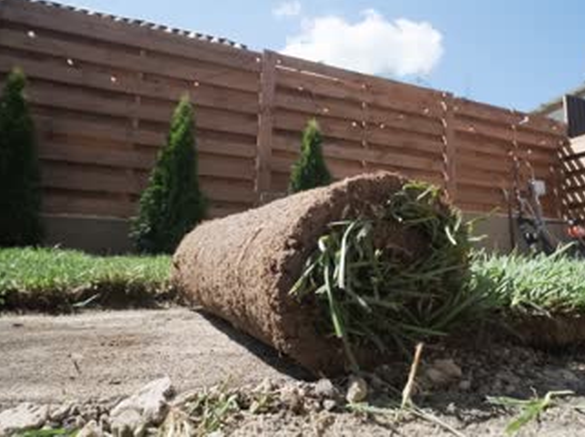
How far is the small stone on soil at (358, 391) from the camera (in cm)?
90.5
